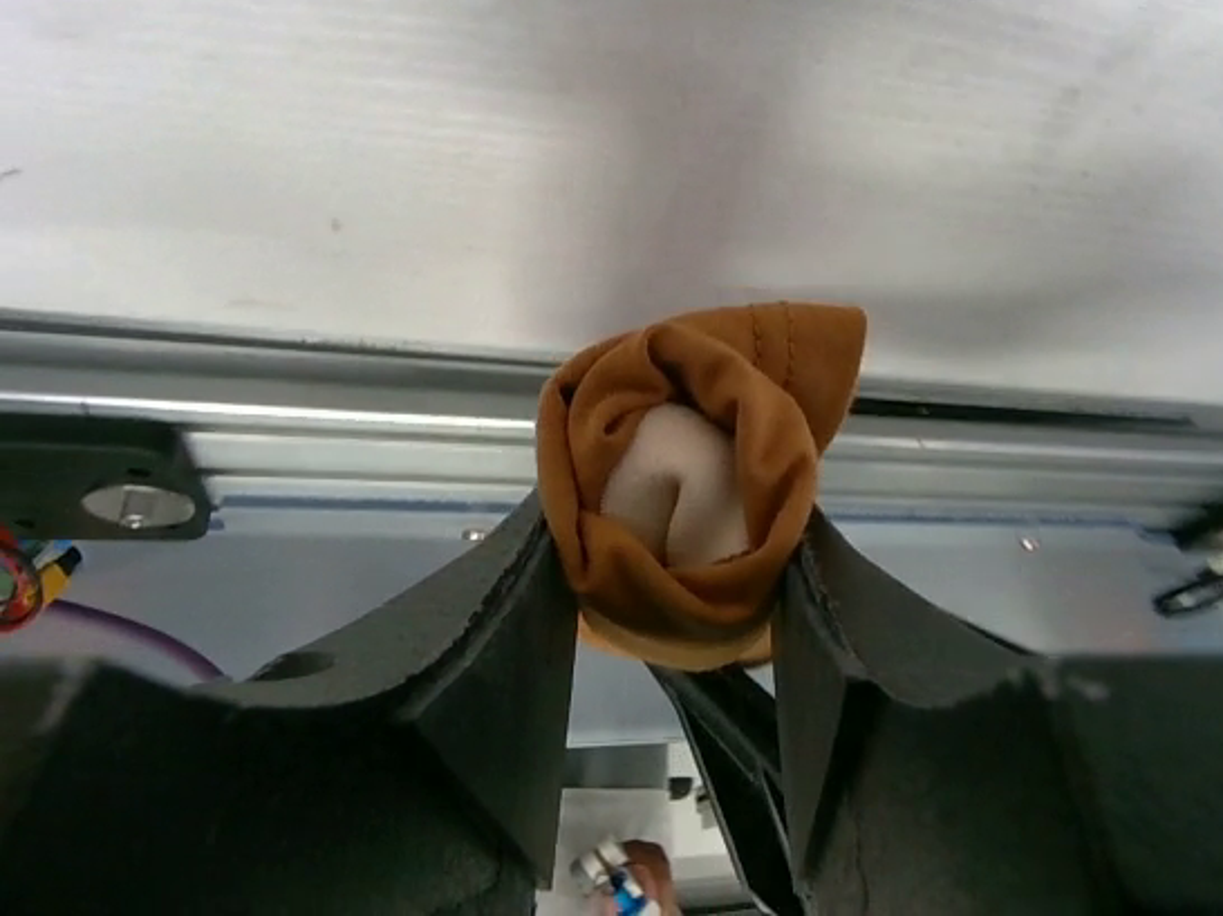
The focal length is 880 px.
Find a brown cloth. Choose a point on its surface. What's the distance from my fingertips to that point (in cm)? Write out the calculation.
Where the fingertips would meet: at (682, 490), depth ≈ 14.9 cm
Brown cloth: at (764, 368), depth ≈ 13.7 cm
Forward = object depth - fingertip depth = 13.7 - 14.9 = -1.2 cm
Right of the fingertips ≈ 1.3 cm
Down from the fingertips ≈ -2.0 cm
Straight-line distance = √(forward² + right² + down²) = √((-1.2)² + 1.3² + (-2.0)²) = 2.7 cm
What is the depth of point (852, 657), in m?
0.073
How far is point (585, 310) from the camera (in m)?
0.223
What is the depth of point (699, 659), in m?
0.121
